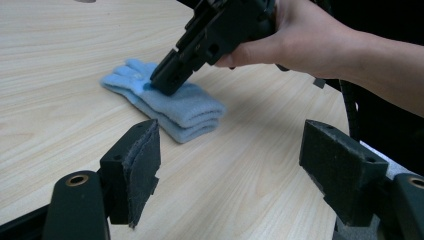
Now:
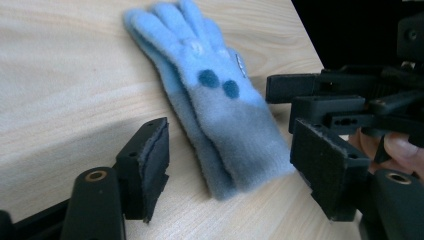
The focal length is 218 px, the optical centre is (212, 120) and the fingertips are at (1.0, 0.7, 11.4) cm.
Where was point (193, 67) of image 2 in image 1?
[139, 84]
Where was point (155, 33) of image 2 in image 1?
[114, 80]
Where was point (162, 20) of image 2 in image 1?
[118, 73]
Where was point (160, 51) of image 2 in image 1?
[120, 86]
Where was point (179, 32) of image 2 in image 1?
[128, 74]
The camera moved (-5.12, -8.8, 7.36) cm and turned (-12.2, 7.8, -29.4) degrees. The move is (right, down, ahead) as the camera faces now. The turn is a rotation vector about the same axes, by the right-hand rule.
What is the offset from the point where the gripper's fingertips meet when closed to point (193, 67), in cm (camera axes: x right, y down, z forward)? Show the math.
Match in image 1: (139, 84)
Lens distortion: small
Without the rotation = (139, 84) rotated by (12.2, -7.8, 29.4) degrees = (142, -12)
Disparity in y = -12 - 67 = -79 px
Pixels from centre = -12 - 120 = -132 px
Depth = (focal length * move down - pixels from centre * move ahead) / disparity = (218 * (-8.8) - (-132) * 7.36) / (-79) = (-1918.4 - (-971.52)) / (-79) = -946.88 / (-79) = 12.0 cm
Right of the camera = (x - centre x) * depth / focal length = (193 - 212) * 12.0 / 218 = -1.0 cm
Down from the camera = (y - centre y) * depth / focal length = (67 - 120) * 12.0 / 218 = -2.9 cm
Offset = (right, down, depth) - fingertips = (-1.0, -2.9, 12.0) - (1.0, 0.7, 11.4) = (-2.0, -3.6, 0.6) cm
Is that point where the fingertips would close? no
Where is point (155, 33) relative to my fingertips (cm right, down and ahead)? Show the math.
Match in image 1: (114, 80)
Lens distortion: small
Without the rotation = (114, 80) rotated by (12.2, -7.8, 29.4) degrees = (117, -34)
Disparity in y = -34 - 33 = -67 px
Pixels from centre = -34 - 120 = -154 px
Depth = (focal length * move down - pixels from centre * move ahead) / disparity = (218 * (-8.8) - (-154) * 7.36) / (-67) = (-1918.4 - (-1133.44)) / (-67) = -784.96 / (-67) = 11.7 cm
Right of the camera = (x - centre x) * depth / focal length = (155 - 212) * 11.7 / 218 = -3.1 cm
Down from the camera = (y - centre y) * depth / focal length = (33 - 120) * 11.7 / 218 = -4.7 cm
Offset = (right, down, depth) - fingertips = (-3.1, -4.7, 11.7) - (1.0, 0.7, 11.4) = (-4.1, -5.4, 0.3) cm
Is that point where the fingertips would close? no
